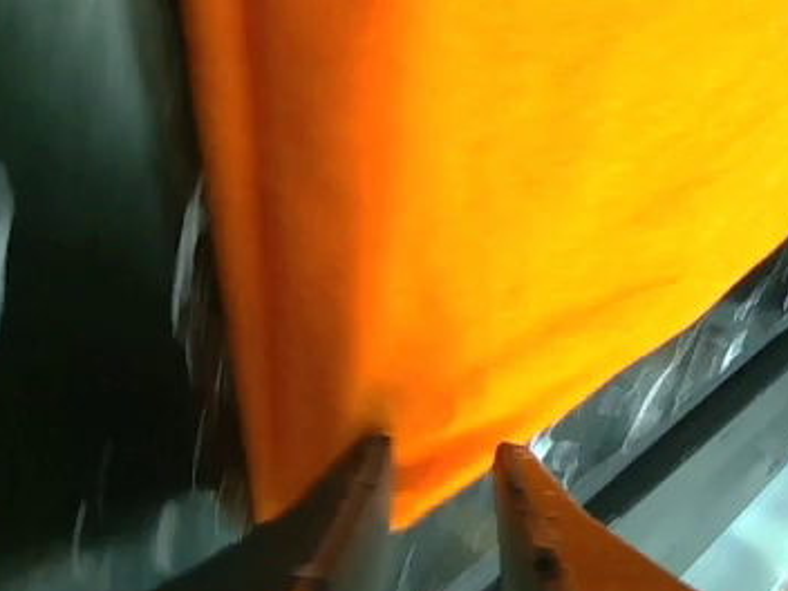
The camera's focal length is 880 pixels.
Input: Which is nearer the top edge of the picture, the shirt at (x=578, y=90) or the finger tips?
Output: the shirt at (x=578, y=90)
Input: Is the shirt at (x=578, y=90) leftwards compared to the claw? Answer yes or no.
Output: no
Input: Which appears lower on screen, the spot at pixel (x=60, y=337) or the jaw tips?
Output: the jaw tips
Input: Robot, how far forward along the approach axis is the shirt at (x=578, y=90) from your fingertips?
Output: 0.026 m
